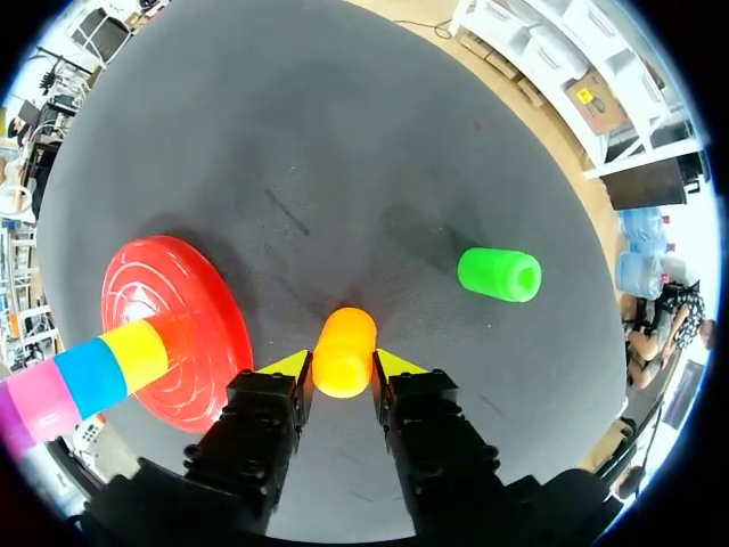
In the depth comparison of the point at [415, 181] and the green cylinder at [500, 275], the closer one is the green cylinder at [500, 275].
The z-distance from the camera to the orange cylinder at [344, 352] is 95 mm.
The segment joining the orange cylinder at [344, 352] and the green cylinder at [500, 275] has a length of 78 mm.
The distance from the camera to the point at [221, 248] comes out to 147 mm.
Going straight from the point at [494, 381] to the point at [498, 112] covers 206 mm.
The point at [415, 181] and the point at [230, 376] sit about 171 mm from each other.
